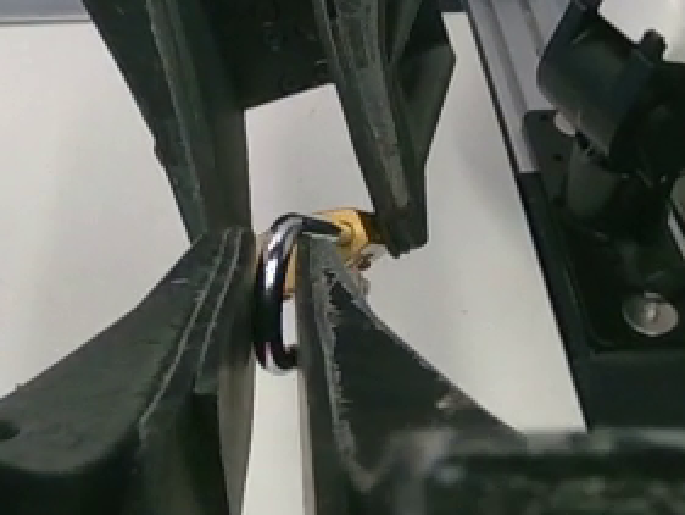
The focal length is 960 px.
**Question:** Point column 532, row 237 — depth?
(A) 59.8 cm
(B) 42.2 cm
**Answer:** A

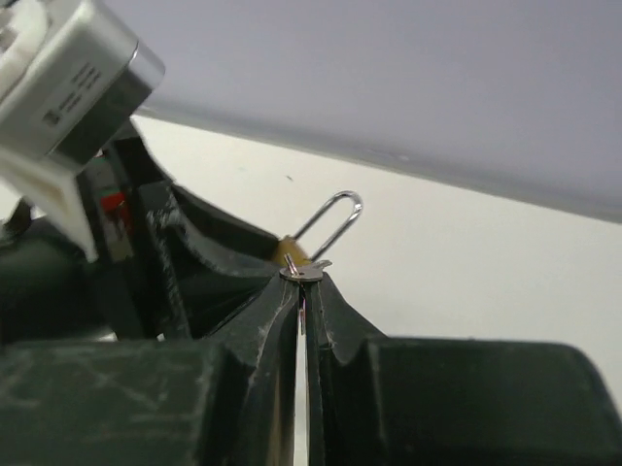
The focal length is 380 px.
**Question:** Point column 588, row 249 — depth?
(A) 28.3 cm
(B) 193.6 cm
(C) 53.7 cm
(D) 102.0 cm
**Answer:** C

